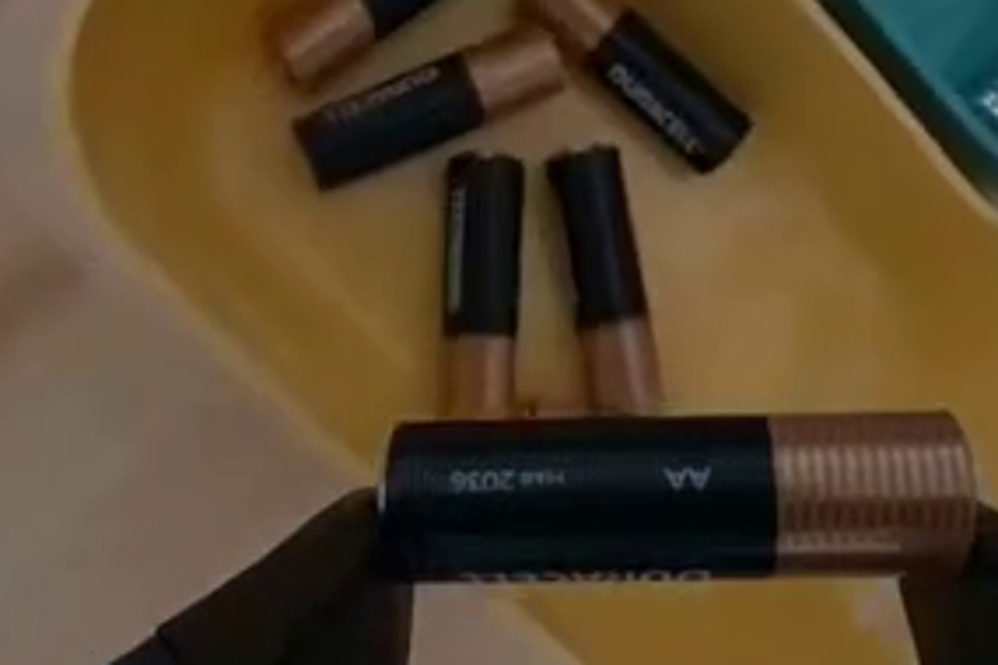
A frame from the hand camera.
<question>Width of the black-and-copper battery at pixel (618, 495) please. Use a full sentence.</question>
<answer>The span of the black-and-copper battery at pixel (618, 495) from edge to edge is 0.013 meters.</answer>
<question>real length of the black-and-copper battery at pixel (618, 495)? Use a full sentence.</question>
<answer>The real-world length of the black-and-copper battery at pixel (618, 495) comes to approximately 0.049 meters.</answer>
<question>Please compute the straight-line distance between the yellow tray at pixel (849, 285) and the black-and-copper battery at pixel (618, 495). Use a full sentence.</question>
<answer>The 3D distance between the yellow tray at pixel (849, 285) and the black-and-copper battery at pixel (618, 495) comes to 0.147 meters.</answer>
